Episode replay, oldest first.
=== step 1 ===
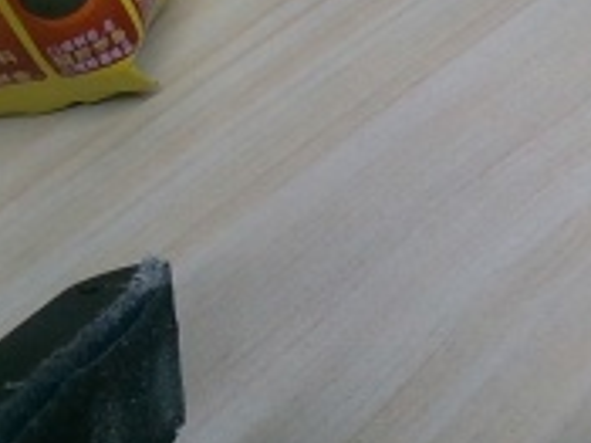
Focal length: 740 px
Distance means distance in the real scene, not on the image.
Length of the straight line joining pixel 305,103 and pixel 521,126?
It's about 45 mm.

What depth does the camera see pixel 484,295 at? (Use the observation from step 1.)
129 mm or so.

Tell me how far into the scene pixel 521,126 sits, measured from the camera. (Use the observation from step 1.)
148 mm or so.

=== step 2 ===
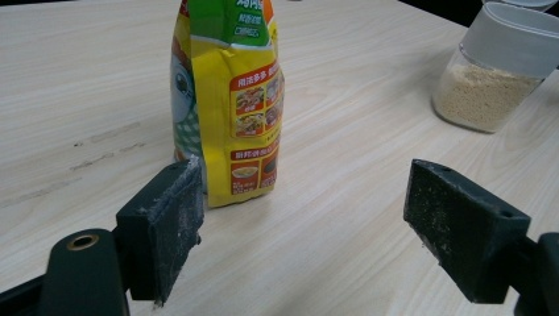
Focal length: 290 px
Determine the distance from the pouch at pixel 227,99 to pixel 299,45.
Looks like 301 mm.

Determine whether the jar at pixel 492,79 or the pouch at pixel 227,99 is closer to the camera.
I'd say the pouch.

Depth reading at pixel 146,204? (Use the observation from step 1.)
Somewhere near 146 mm.

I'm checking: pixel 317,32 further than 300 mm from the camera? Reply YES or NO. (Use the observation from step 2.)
YES.

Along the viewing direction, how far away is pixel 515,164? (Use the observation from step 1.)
About 143 mm from the camera.

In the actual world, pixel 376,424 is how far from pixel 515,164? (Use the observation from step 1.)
60 mm

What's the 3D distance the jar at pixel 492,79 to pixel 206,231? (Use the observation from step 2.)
My estimate is 283 mm.

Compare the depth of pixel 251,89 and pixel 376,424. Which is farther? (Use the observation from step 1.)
Pixel 251,89 is further.

